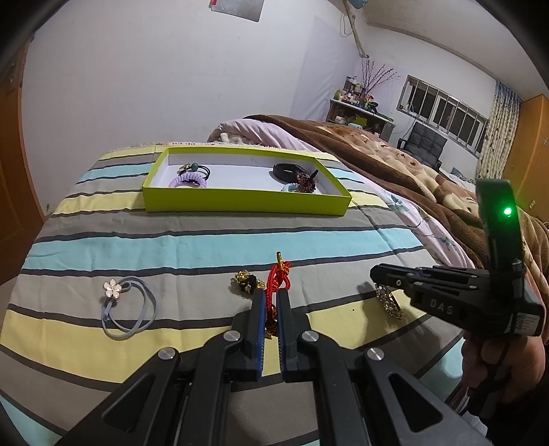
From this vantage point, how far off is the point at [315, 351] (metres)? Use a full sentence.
The picture puts the point at [315, 351] at a depth of 0.071 meters.

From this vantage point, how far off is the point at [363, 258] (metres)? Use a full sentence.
The picture puts the point at [363, 258] at a depth of 0.244 meters.

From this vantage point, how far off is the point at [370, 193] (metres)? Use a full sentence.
The picture puts the point at [370, 193] at a depth of 0.399 meters.

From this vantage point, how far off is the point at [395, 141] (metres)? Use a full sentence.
The picture puts the point at [395, 141] at a depth of 2.073 meters.

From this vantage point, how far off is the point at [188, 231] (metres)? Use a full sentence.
The picture puts the point at [188, 231] at a depth of 0.218 meters.

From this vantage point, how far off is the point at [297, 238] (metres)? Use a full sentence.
The picture puts the point at [297, 238] at a depth of 0.247 meters.

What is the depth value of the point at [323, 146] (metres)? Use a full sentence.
The distance between the camera and the point at [323, 146] comes out to 0.698 meters.

